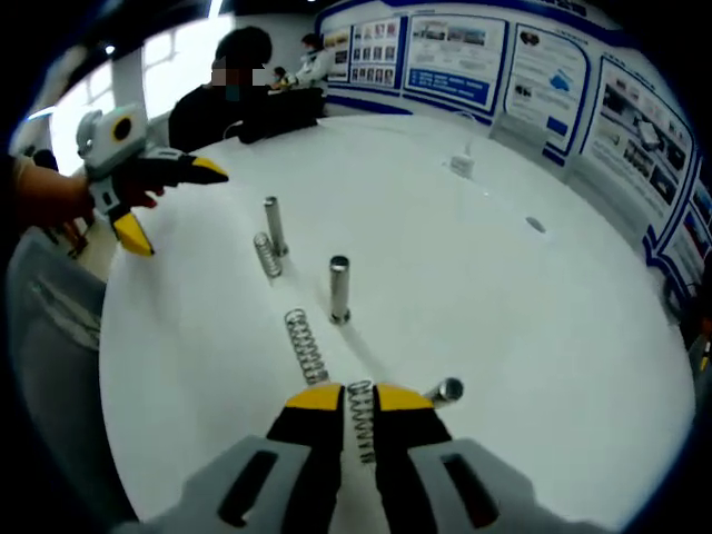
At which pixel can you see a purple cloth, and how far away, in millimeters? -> not in the image
Point to a spring, then give the depth in millimeters. -> (361, 418), 125 millimeters
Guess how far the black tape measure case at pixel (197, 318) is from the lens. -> not in this picture
